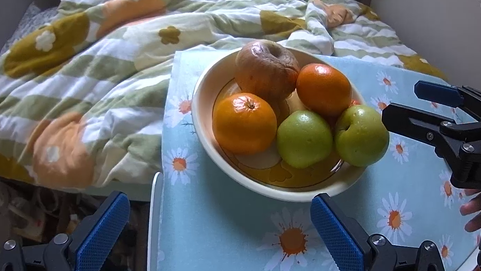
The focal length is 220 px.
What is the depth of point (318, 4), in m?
0.716
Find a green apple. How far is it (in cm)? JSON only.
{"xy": [305, 137], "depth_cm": 16.8}
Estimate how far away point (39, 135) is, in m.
0.426
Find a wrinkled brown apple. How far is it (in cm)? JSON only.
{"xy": [268, 70], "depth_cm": 19.2}
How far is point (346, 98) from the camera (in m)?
0.172
